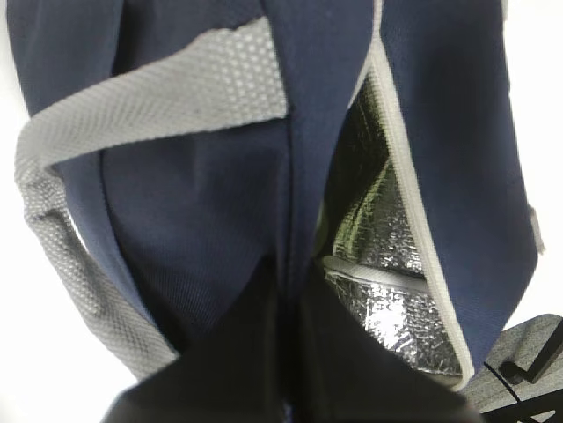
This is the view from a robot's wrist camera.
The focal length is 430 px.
Please tell me the depth of the spot at pixel <19, 395> as seen from the camera. Measure in centimeters.
34.5 centimeters
distance the spot at pixel <9, 225> and the spot at pixel <33, 261>
Measure in centimeters.
3.2 centimeters
If I'm looking through this camera, how far away is the spot at pixel <531, 143>? Measure in centimeters.
40.6 centimeters
Is it the case that the spot at pixel <9, 225> is closer to the camera than the spot at pixel <549, 263>? Answer yes or no.
Yes
Estimate the distance from the camera to the spot at pixel <35, 407>. Measure in centimeters.
34.9 centimeters
